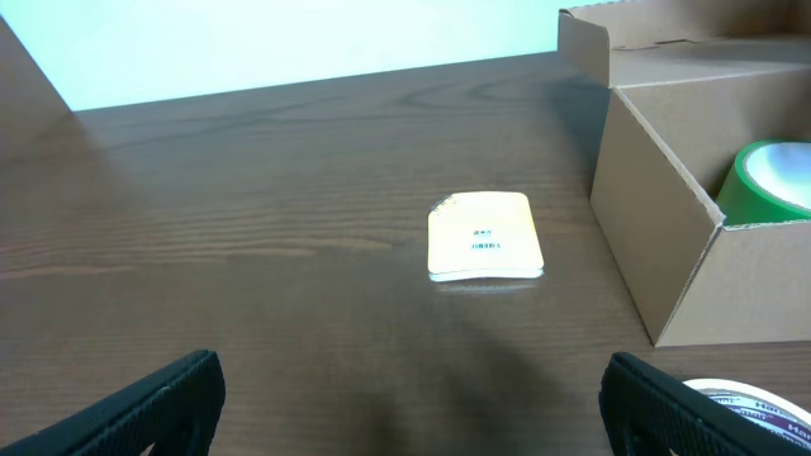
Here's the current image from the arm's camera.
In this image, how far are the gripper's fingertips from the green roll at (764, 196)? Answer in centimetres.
Approximately 26.8 cm.
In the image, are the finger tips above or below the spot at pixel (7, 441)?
Above.
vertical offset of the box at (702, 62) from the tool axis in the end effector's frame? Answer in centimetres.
5.0 cm up.
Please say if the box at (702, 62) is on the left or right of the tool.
Right.
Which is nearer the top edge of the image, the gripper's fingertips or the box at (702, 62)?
The box at (702, 62).
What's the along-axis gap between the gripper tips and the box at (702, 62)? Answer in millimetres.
Approximately 252 mm.
